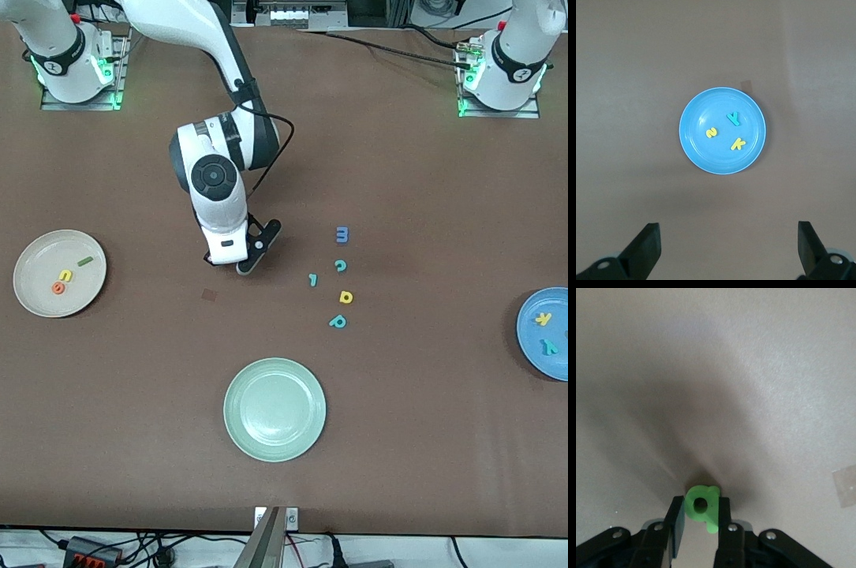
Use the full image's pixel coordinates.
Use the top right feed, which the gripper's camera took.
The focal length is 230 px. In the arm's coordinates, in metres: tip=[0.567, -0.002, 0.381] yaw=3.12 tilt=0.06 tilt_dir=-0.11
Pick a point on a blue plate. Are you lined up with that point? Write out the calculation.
Blue plate: pixel (697, 157)
Going straight down, the gripper lands at: (751, 151)
Offset right in the image: about -0.126 m
Offset up in the image: about -0.011 m
Image right, in the arm's axes = (cos(yaw), sin(yaw)) = (cos(3.12), sin(3.12)) = (-1.000, 0.022)
Image up, in the arm's axes = (-sin(yaw), cos(yaw)) = (-0.022, -1.000)
Move = offset right * image right + offset up * image up = -0.126 * (-1.000, 0.022) + (-0.011) * (-0.022, -1.000) = (0.126, 0.008) m
Target = tip + move = (0.567, -0.002) + (0.126, 0.008) = (0.693, 0.006) m
Length of the move = sqrt(0.126^2 + 0.008^2) = 0.126 m
Lined up (within 0.02 m)? 0.126 >= 0.02, so no
